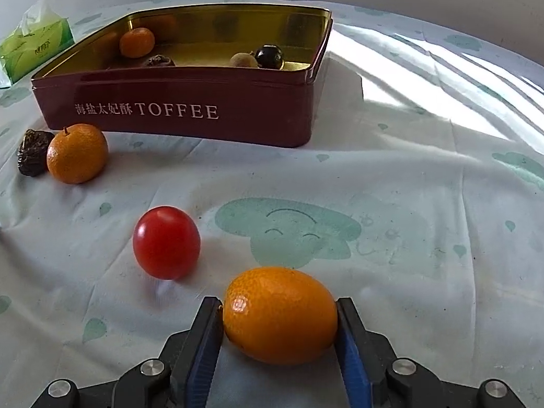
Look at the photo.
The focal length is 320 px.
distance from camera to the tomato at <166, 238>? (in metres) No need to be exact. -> Seen from the camera, the tomato at <166, 238> lies at a depth of 0.12 metres.
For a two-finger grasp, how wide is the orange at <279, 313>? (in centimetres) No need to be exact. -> In reality, the orange at <279, 313> is 4 centimetres wide.
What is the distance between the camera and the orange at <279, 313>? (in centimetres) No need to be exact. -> The orange at <279, 313> has a depth from the camera of 10 centimetres.
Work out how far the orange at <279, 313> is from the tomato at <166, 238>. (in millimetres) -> The vector from the orange at <279, 313> to the tomato at <166, 238> has a length of 56 millimetres.
